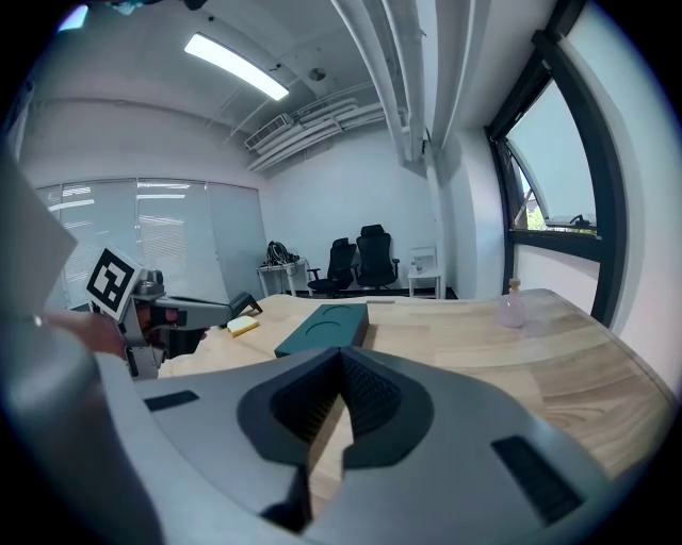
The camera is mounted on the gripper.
> From this vantage point, how far off is the point at (217, 336)?
0.50 meters.
> Please report the distance between the lens and the point at (249, 184).
2.72 meters.
> What depth would a depth sensor at the camera report for the point at (447, 281)?
2.14 meters.
> In the actual world, the point at (382, 300) is how far from the point at (249, 184)?
3.39 meters.
